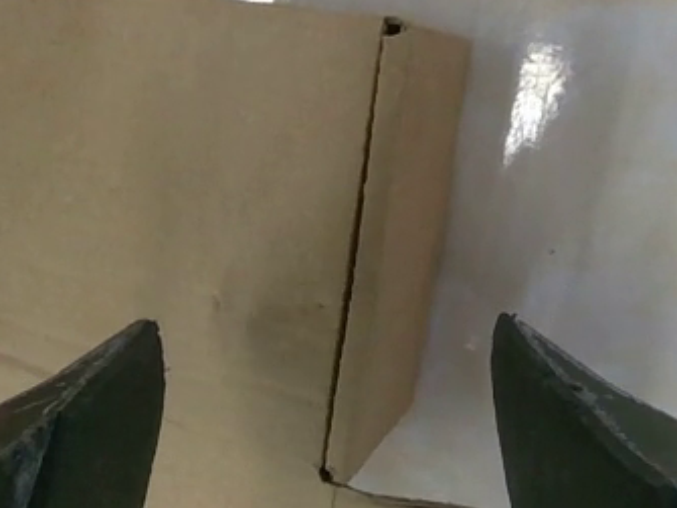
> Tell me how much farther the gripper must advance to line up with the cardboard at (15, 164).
~0.047 m
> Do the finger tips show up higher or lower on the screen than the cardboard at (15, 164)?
lower
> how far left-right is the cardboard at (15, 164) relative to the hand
0.073 m to the left
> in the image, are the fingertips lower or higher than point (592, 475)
higher
